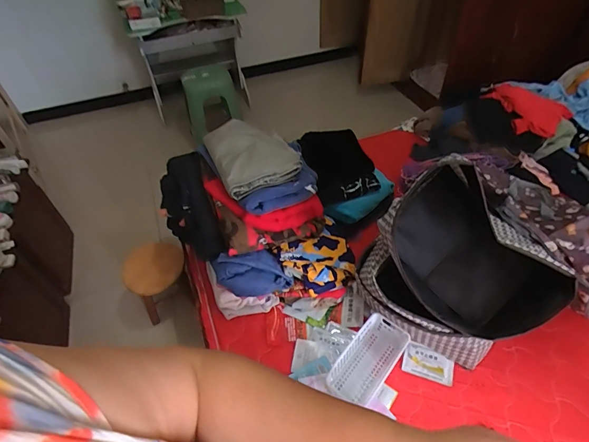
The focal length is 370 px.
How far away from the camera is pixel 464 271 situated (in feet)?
3.394

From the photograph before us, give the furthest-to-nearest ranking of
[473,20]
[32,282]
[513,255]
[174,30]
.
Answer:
1. [174,30]
2. [473,20]
3. [32,282]
4. [513,255]

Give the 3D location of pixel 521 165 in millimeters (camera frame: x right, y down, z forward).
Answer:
(878, -215, 1419)

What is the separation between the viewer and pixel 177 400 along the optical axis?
336mm

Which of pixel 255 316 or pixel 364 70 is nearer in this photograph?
pixel 255 316

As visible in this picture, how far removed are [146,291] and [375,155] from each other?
3.819 feet

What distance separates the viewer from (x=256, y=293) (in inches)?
44.03

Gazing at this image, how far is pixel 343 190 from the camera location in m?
1.290

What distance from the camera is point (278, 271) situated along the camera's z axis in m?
1.121

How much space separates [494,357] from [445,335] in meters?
0.221

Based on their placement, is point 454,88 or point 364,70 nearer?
point 454,88

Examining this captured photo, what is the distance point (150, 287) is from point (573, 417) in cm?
143.0

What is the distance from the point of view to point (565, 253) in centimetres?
90.0

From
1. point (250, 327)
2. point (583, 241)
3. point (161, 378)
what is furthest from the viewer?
point (250, 327)

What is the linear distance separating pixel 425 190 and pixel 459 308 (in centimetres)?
34.4

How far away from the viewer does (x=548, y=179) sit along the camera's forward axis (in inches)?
56.42

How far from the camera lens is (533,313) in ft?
2.927

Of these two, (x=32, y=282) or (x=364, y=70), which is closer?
(x=32, y=282)

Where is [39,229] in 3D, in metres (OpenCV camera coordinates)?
(-1.030, 0.035, 1.485)

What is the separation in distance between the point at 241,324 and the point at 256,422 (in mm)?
831

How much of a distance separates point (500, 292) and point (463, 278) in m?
0.098

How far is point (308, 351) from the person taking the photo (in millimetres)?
1112

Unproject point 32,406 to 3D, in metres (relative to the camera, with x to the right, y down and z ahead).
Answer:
(-0.153, 0.108, 0.215)
